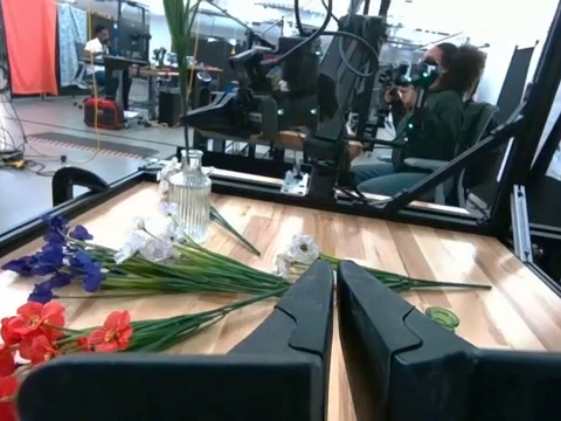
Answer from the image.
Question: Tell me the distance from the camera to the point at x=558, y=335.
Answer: 42.6cm

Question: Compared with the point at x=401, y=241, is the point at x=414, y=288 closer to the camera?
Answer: yes

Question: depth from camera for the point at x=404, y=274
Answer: 53.8cm

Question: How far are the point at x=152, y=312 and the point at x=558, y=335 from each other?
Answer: 46.3cm

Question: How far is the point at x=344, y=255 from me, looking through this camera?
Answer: 57.7cm

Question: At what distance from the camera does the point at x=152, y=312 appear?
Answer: 39.0cm

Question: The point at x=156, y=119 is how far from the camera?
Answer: 558.3cm

